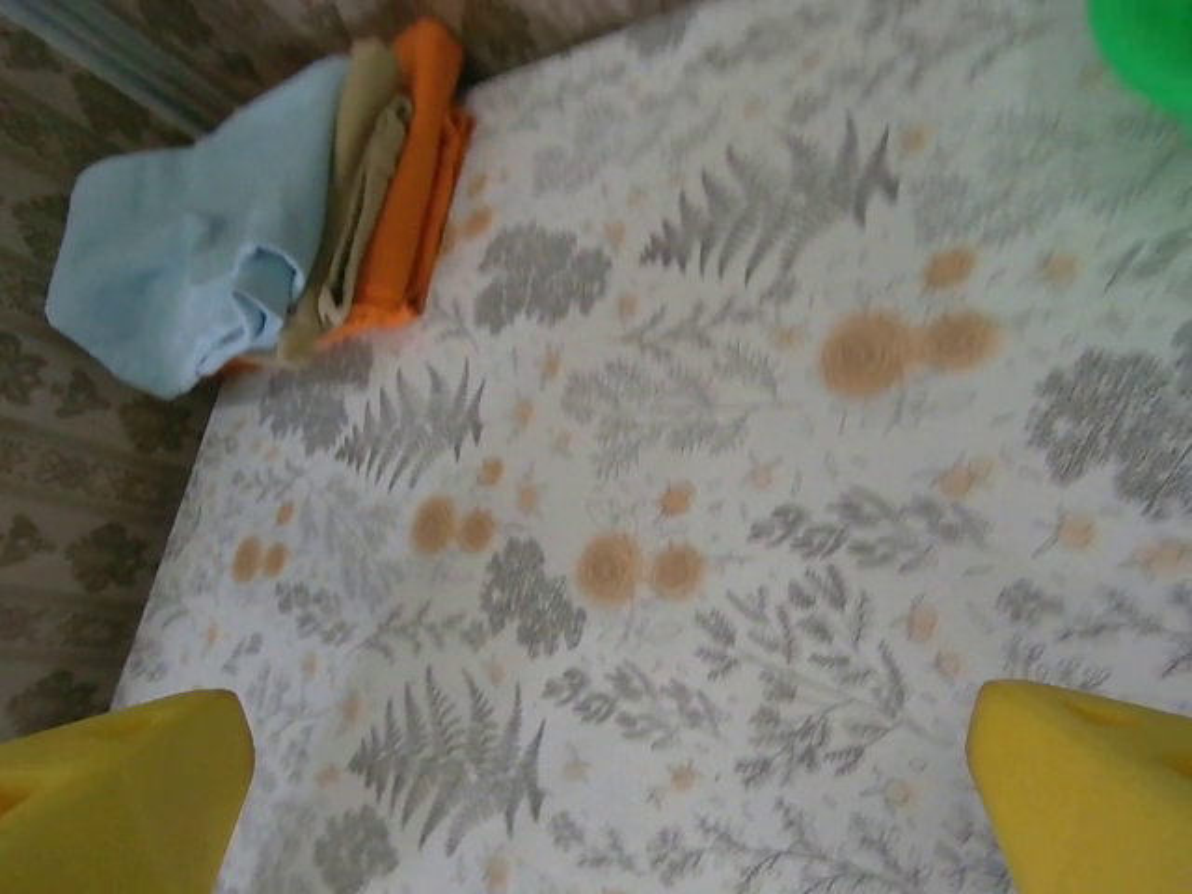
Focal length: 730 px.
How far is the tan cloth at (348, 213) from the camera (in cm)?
58.2
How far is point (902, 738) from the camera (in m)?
0.29
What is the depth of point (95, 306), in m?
0.63
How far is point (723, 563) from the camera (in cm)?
36.1
